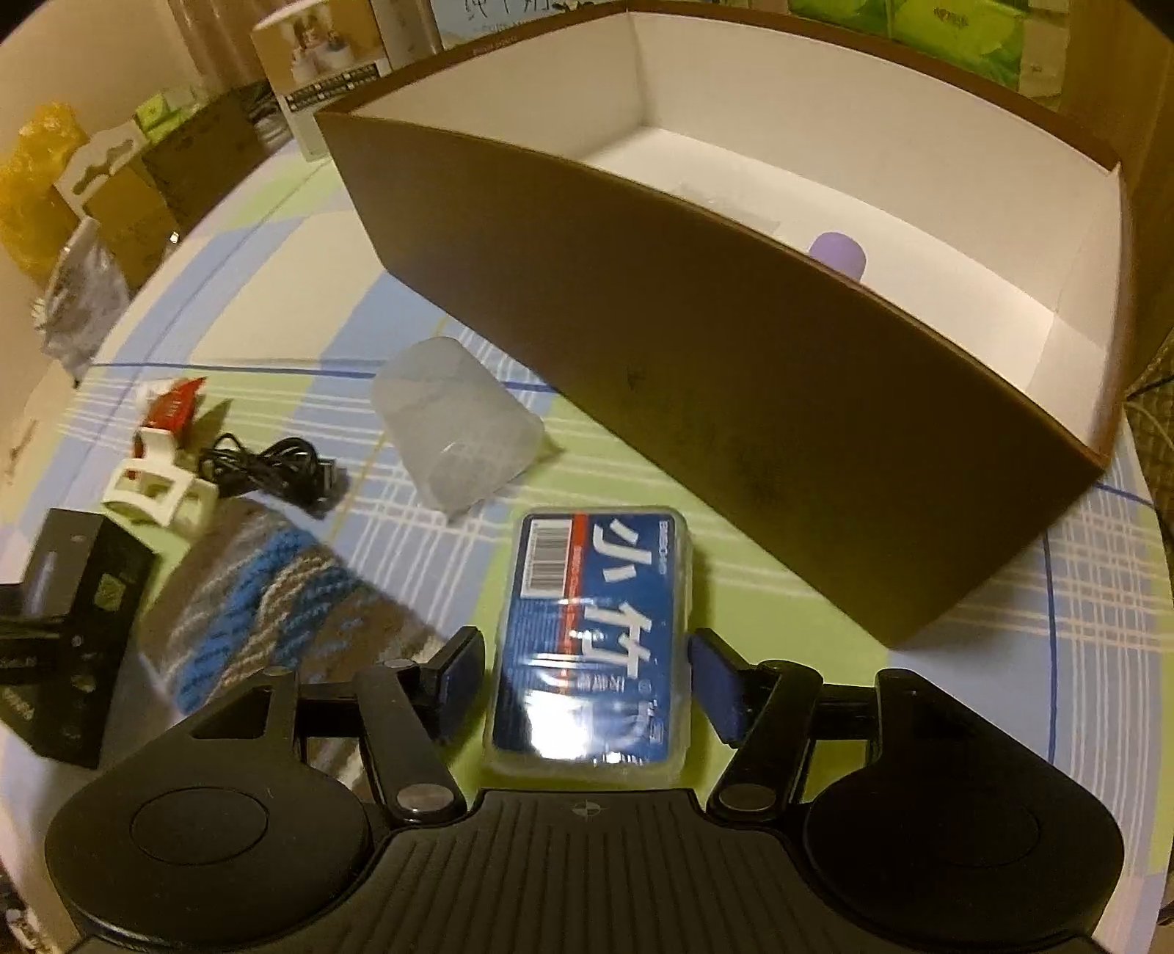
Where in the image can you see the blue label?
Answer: (594, 630)
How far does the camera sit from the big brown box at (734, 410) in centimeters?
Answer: approx. 14.3 cm
